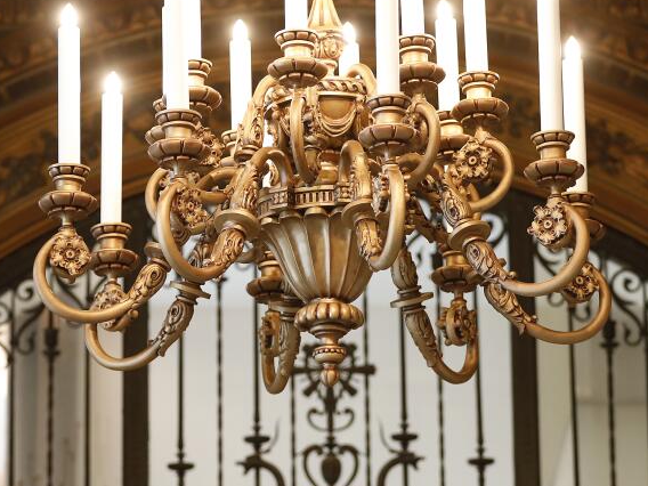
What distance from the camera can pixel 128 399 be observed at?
669 centimetres

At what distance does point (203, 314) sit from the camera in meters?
6.87

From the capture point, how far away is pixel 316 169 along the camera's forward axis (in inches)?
151

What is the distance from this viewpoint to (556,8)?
3942 mm

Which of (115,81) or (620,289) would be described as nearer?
(115,81)

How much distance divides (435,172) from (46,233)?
122 inches

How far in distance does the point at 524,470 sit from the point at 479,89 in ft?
9.19

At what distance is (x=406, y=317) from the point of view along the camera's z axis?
404cm

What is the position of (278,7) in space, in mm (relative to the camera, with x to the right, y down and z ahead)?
(-142, -745, 6716)

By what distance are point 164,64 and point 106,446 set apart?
10.6ft

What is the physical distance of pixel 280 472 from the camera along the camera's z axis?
6605 mm

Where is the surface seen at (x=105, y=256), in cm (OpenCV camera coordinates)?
(-40, 2, 392)

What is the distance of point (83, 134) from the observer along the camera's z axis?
22.2 ft

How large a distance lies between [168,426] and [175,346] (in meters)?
0.25

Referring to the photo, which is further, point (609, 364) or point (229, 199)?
point (609, 364)

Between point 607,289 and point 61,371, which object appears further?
point 61,371

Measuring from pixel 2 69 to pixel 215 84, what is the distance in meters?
0.68

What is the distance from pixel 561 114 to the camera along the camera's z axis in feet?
12.7

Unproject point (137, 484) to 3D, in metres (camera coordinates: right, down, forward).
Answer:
(-0.58, 0.75, 6.61)

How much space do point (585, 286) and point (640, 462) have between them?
2.71m

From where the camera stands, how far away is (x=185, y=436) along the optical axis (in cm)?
666
